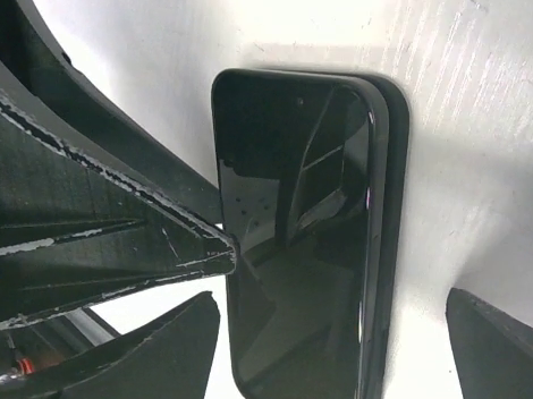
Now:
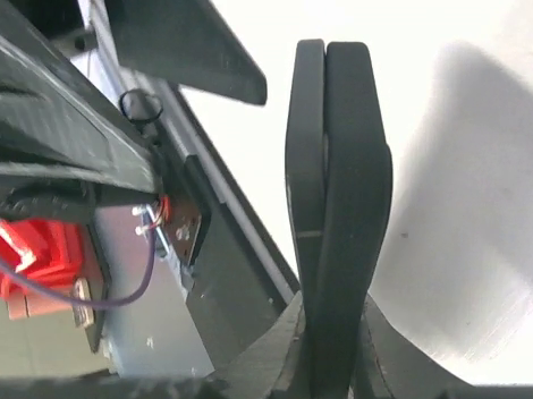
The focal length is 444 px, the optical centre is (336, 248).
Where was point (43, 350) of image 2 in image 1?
out of view
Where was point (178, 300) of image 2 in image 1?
out of view
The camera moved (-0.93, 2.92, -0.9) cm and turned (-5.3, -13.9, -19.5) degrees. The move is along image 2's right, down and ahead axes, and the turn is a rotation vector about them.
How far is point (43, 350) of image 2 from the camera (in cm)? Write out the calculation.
Same point in image 1: out of view, so can't triangulate
Estimated depth ~ 242.7 cm
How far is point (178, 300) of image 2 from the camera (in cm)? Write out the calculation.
Same point in image 1: out of view, so can't triangulate
Estimated depth ~ 45.1 cm
